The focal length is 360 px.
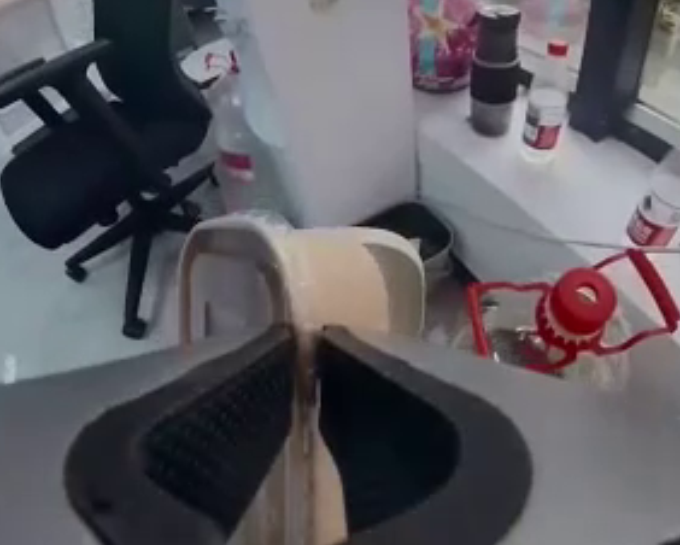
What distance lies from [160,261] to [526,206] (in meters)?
1.041

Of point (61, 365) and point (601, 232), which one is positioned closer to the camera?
point (601, 232)

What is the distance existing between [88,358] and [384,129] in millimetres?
1022

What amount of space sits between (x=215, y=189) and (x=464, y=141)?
0.894 m

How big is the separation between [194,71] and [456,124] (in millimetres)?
952

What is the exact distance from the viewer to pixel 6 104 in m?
0.391

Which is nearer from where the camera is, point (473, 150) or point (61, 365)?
point (473, 150)

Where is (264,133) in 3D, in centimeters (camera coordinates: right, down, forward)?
(-15.1, -26.9, 67.4)

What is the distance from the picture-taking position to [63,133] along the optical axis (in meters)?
0.802

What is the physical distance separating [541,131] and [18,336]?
1562mm

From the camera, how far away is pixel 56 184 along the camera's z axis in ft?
2.134

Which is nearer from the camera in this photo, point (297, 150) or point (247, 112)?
point (297, 150)

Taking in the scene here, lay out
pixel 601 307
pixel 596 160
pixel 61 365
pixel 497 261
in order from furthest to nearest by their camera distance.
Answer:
1. pixel 61 365
2. pixel 497 261
3. pixel 596 160
4. pixel 601 307

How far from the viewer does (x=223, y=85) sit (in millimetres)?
853

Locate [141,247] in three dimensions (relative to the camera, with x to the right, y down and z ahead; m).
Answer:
(-0.577, -0.049, 0.991)

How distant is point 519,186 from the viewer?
1.942 ft

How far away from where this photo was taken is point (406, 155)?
77.0 centimetres

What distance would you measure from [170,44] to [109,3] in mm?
299

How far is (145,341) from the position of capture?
0.974 meters

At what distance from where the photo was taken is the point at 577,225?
1.737 ft

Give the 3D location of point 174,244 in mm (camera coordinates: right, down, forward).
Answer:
(-541, -71, 1145)

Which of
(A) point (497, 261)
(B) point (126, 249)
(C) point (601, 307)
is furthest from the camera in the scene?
(B) point (126, 249)

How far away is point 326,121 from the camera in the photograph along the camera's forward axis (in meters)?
0.611
